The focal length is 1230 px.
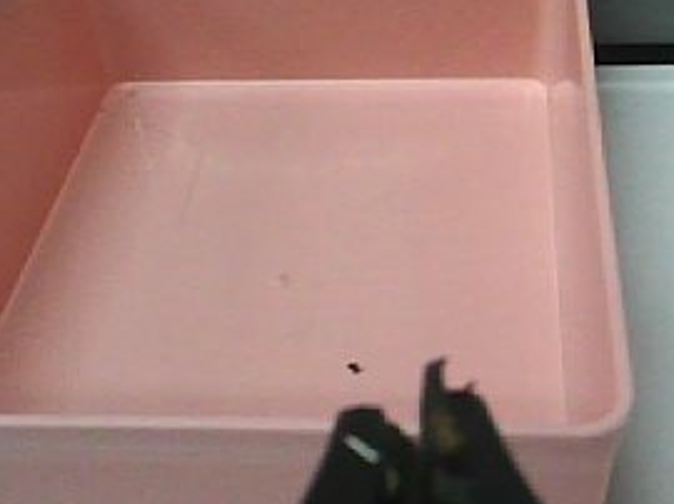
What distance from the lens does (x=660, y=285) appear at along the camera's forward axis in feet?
1.58

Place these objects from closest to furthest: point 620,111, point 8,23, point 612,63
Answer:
point 8,23 < point 620,111 < point 612,63

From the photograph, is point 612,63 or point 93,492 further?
point 612,63

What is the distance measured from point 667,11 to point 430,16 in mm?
119

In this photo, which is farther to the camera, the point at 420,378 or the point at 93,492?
the point at 420,378

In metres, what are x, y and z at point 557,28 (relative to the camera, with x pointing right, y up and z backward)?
(0.095, 0.096, -0.519)

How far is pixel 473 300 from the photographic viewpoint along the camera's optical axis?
0.48 meters

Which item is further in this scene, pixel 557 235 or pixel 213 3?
pixel 213 3

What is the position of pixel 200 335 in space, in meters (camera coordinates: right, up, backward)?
(-0.052, -0.032, -0.475)

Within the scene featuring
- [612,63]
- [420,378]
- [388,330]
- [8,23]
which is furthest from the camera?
[612,63]

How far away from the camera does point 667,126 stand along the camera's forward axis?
21.98 inches

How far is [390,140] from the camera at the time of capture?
0.56 meters

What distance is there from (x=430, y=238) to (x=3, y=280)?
17.1 cm

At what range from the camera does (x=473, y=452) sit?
10.2cm

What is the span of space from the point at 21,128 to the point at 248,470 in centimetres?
23.9

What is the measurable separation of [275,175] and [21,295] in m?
0.12

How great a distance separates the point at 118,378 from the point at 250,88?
192 millimetres

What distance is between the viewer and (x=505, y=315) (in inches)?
18.53

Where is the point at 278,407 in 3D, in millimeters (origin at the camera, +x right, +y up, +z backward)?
(-21, -55, -445)

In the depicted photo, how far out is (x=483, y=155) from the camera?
54.6 centimetres

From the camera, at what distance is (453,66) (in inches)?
23.14

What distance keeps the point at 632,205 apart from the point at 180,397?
8.15 inches

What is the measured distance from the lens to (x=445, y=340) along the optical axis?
0.46m
